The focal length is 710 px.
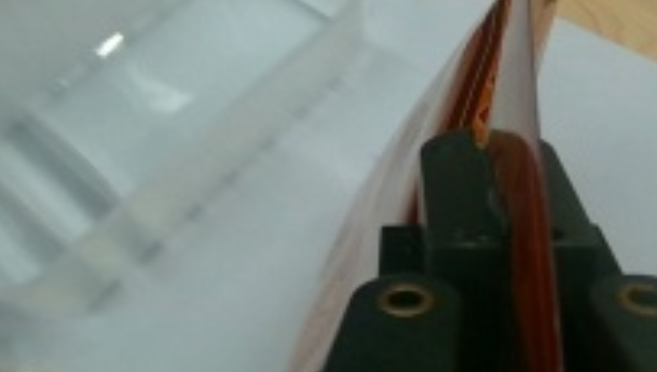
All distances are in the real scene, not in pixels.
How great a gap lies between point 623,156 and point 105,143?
0.881 feet

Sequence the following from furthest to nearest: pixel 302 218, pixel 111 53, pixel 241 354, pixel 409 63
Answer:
pixel 111 53
pixel 409 63
pixel 302 218
pixel 241 354

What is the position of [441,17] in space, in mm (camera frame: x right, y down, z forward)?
(65, -96, 394)

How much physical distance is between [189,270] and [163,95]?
0.112 m

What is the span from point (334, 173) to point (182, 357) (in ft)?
0.360

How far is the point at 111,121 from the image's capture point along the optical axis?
0.399m

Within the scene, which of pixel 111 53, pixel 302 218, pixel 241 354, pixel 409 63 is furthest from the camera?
pixel 111 53

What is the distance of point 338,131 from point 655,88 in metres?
0.166

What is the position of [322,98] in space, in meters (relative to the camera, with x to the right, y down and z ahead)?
(-0.002, -0.047, 0.379)

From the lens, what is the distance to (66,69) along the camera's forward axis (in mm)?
415

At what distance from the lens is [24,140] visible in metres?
0.401

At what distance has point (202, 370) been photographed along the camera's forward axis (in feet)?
1.040

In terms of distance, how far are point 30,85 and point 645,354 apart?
1.305 ft

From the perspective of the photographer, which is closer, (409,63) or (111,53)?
(409,63)

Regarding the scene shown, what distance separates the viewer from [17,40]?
386mm

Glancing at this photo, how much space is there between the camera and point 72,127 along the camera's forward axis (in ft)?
1.312

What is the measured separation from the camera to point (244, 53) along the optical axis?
1.345 feet

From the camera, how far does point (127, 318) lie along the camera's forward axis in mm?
337

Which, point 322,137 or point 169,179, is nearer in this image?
point 169,179

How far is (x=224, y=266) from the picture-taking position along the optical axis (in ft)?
1.116

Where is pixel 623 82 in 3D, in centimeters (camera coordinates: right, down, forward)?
(15.4, -5.4, 34.9)

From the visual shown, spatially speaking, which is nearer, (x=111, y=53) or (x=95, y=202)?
(x=95, y=202)

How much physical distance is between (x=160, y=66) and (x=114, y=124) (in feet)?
0.141
